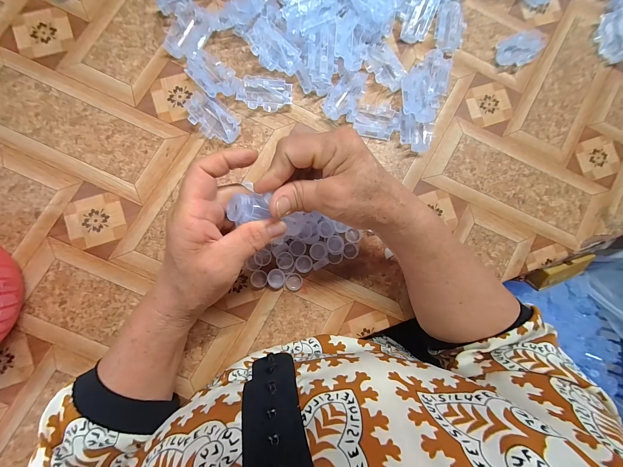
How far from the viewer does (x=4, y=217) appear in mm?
298

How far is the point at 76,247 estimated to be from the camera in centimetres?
30.2

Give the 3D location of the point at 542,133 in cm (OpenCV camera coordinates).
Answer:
(32.3, -14.1, 36.7)

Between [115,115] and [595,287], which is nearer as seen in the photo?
[115,115]

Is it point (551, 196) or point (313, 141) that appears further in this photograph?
point (551, 196)

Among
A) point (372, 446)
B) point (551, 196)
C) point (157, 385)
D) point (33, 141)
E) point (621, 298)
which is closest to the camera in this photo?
point (372, 446)

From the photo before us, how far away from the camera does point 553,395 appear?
0.207 m

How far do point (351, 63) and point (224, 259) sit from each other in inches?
11.35

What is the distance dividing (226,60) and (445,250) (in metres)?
0.342

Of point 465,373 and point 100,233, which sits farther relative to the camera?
point 100,233

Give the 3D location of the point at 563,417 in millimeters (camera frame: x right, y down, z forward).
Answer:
(180, 132, 188)

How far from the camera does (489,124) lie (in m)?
0.362

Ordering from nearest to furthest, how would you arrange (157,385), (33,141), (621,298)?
(157,385)
(33,141)
(621,298)

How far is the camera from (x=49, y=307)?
0.974 ft

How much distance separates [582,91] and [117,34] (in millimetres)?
636

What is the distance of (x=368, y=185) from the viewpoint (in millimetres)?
195

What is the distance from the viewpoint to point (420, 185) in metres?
0.348

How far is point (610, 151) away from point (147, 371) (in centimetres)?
63.3

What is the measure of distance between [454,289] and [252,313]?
0.732 feet

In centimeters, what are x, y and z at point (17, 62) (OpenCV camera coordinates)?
(-34.6, -20.1, 31.0)

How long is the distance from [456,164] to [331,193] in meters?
0.249

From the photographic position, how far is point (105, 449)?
0.219 meters

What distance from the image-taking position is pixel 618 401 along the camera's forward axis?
73.0 centimetres
